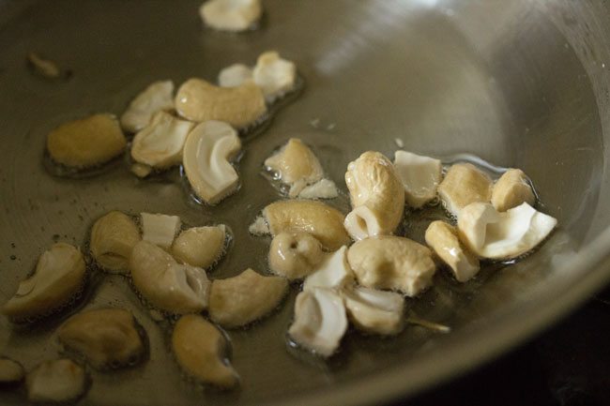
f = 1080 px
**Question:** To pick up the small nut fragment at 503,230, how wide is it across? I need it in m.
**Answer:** 0.010 m.

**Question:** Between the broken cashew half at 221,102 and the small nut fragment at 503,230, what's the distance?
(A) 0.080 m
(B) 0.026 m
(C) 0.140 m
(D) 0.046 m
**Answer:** A

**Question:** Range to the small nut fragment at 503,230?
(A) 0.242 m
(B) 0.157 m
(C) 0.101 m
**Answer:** A

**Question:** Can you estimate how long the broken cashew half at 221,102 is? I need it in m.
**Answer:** 0.023 m.

